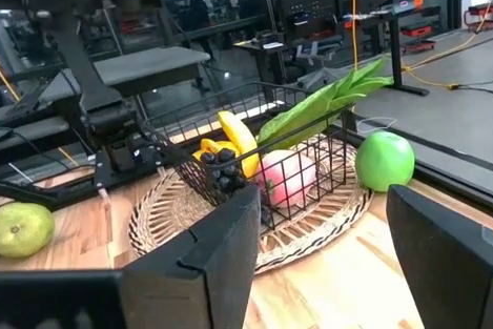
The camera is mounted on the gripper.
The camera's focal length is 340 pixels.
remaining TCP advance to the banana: 41.1 centimeters
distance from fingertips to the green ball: 35.2 centimeters
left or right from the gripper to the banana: Left
